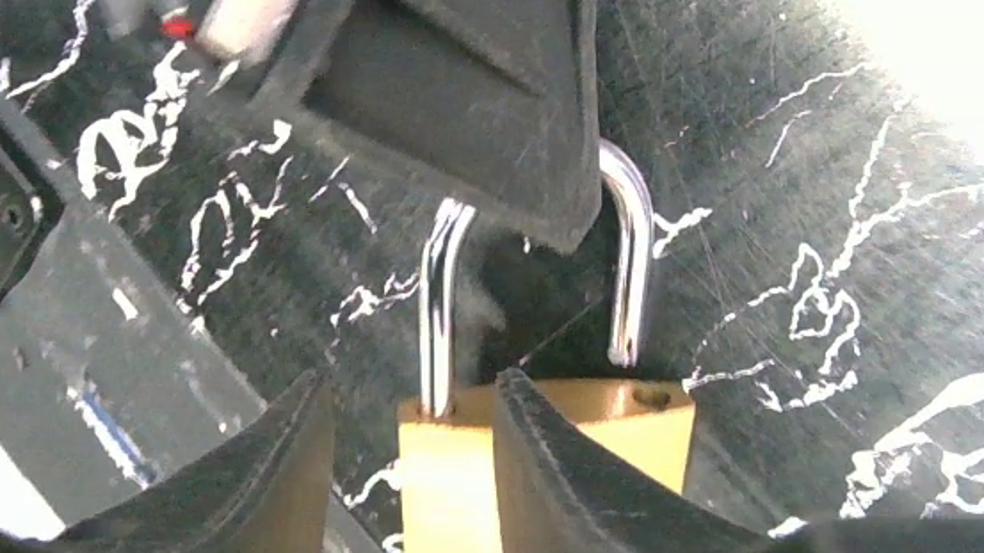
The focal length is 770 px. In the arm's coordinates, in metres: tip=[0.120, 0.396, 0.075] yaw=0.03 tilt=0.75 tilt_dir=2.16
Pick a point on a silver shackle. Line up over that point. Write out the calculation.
Silver shackle: pixel (632, 278)
Spot straight below the gripper: (490, 302)
Gap right in the image ~ 0.036 m
Gap up in the image ~ 0.011 m
Image right, in the arm's axes = (cos(yaw), sin(yaw)) = (cos(0.03), sin(0.03)) = (1.000, 0.030)
Image up, in the arm's axes = (-sin(yaw), cos(yaw)) = (-0.030, 1.000)
Move = gap right * image right + gap up * image up = 0.036 * (1.000, 0.030) + 0.011 * (-0.030, 1.000) = (0.036, 0.012) m
Goal = tip + move = (0.120, 0.396) + (0.036, 0.012) = (0.156, 0.408) m
Distance to move = sqrt(0.036**2 + 0.012**2) = 0.038 m
Already lined up (within 0.02 m)? 0.038 >= 0.02, so no
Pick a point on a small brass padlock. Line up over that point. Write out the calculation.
Small brass padlock: pixel (632, 413)
Spot straight below the gripper: (490, 302)
Gap right in the image ~ 0.041 m
Gap up in the image ~ -0.017 m
Image right, in the arm's axes = (cos(yaw), sin(yaw)) = (cos(0.03), sin(0.03)) = (1.000, 0.030)
Image up, in the arm's axes = (-sin(yaw), cos(yaw)) = (-0.030, 1.000)
Move = gap right * image right + gap up * image up = 0.041 * (1.000, 0.030) + (-0.017) * (-0.030, 1.000) = (0.042, -0.016) m
Goal = tip + move = (0.120, 0.396) + (0.042, -0.016) = (0.162, 0.380) m
Distance to move = sqrt(0.042**2 + (-0.016)**2) = 0.045 m
Already lined up (within 0.02 m)? 0.045 >= 0.02, so no
